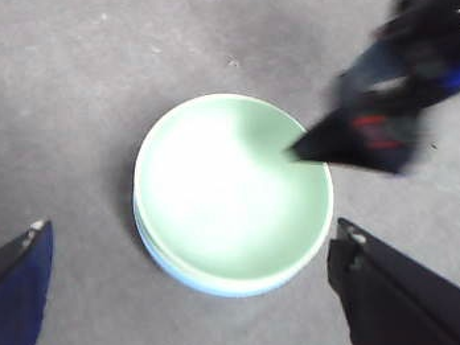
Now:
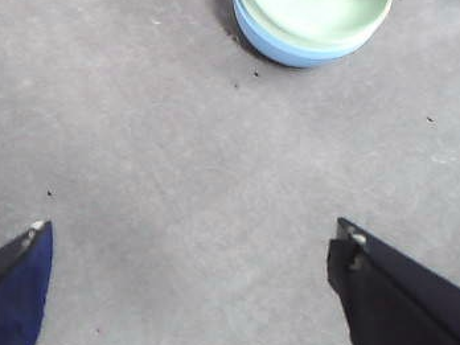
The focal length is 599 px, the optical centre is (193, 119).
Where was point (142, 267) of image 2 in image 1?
[142, 302]
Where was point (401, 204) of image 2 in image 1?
[405, 233]
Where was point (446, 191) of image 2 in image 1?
[451, 219]
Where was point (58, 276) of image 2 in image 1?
[57, 313]
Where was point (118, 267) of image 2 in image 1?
[118, 303]
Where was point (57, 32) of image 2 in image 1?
[56, 60]
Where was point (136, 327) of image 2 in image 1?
out of view
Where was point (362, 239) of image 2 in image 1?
on the gripper
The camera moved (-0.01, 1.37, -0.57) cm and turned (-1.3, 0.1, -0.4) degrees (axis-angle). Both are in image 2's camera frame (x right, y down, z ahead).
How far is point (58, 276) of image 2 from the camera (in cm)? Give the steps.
Same point in image 1: (57, 313)
Lens distortion: small
Corrected for the turn = (57, 313) rotated by (1.3, -0.1, 0.4) degrees = (56, 297)
Disparity in y = 297 - 276 = 21 px
Pixels from centre = 297 - 119 = 178 px
Depth = (focal length * move down - pixels from centre * move ahead) / disparity = (599 * 1.37 - 178 * (-0.57)) / 21 = (820.63 - (-101.46)) / 21 = 922.09 / 21 = 43.9 cm
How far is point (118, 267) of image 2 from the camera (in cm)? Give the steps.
Same point in image 1: (118, 303)
Lens distortion: small
Corrected for the turn = (118, 303) rotated by (1.3, -0.1, 0.4) degrees = (116, 288)
Disparity in y = 288 - 267 = 21 px
Pixels from centre = 288 - 119 = 169 px
Depth = (focal length * move down - pixels from centre * move ahead) / disparity = (599 * 1.37 - 169 * (-0.57)) / 21 = (820.63 - (-96.33)) / 21 = 916.96 / 21 = 43.7 cm
